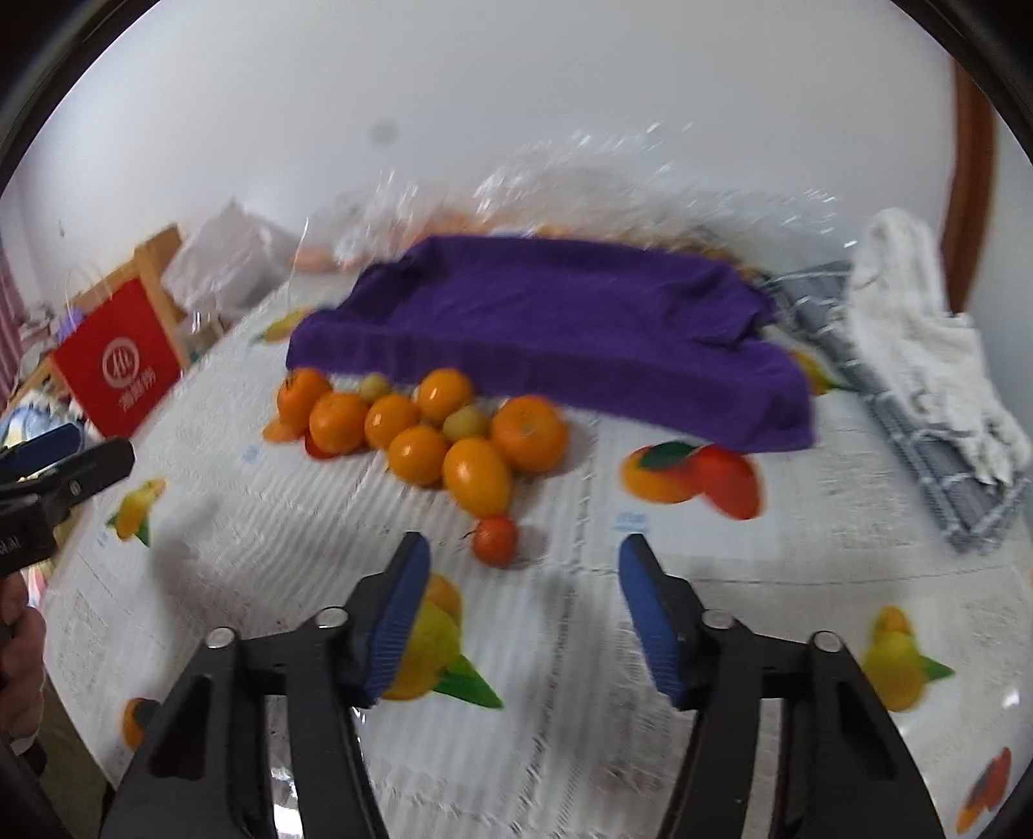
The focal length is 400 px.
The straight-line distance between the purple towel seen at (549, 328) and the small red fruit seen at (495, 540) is 0.189 m.
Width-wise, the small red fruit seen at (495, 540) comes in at 0.020 m.
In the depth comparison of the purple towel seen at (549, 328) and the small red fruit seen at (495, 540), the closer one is the small red fruit.
